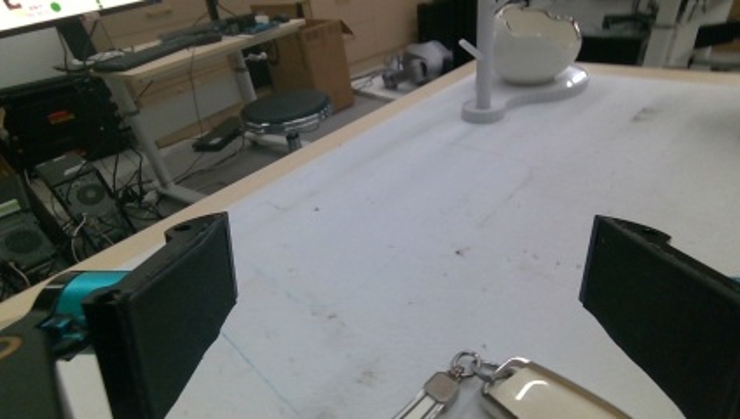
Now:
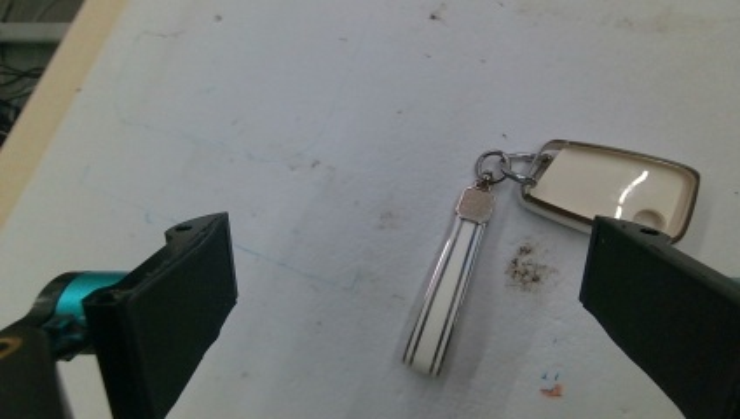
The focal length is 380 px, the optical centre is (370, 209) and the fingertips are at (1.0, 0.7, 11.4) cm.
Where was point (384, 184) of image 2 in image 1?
[377, 349]
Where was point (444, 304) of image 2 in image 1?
out of view
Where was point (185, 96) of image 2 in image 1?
[268, 244]
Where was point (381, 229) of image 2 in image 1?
[358, 383]
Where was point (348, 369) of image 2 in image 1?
out of view
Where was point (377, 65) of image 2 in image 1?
[407, 269]
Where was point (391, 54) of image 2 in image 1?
[419, 266]
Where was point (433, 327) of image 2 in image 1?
out of view
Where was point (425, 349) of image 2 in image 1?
out of view
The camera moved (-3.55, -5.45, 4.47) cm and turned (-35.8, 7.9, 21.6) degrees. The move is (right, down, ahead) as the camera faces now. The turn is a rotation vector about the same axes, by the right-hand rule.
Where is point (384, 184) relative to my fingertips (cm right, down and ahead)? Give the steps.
In image 1: (377, 349)
Lens distortion: small
Without the rotation = (377, 349) rotated by (35.8, -7.9, -21.6) degrees = (329, 106)
Shift in y = 106 - 184 = -78 px
Pixels from centre = 106 - 209 = -103 px
Depth = (focal length * move down - pixels from centre * move ahead) / shift = (380 * (-5.45) - (-103) * 4.47) / (-78) = (-2071 - (-460.41)) / (-78) = -1610.59 / (-78) = 20.6 cm
Right of the camera = (x - centre x) * depth / focal length = (384 - 370) * 20.6 / 380 = 0.8 cm
Down from the camera = (y - centre y) * depth / focal length = (184 - 209) * 20.6 / 380 = -1.4 cm
Offset = (right, down, depth) - fingertips = (0.8, -1.4, 20.6) - (1.0, 0.7, 11.4) = (-0.2, -2.1, 9.2) cm
Would closing now pinch that exact spot? no
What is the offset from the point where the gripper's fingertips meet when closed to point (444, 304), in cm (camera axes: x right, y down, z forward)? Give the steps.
In image 1: out of view, so can't triangulate
Depth ~ 17.0 cm
Right of the camera = (x - centre x) * depth / focal length = (444 - 370) * 17.0 / 380 = 3.3 cm
Down from the camera = (y - centre y) * depth / focal length = (304 - 209) * 17.0 / 380 = 4.2 cm
Offset = (right, down, depth) - fingertips = (3.3, 4.2, 17.0) - (1.0, 0.7, 11.4) = (2.3, 3.5, 5.6) cm
Would closing now pinch that exact spot? no
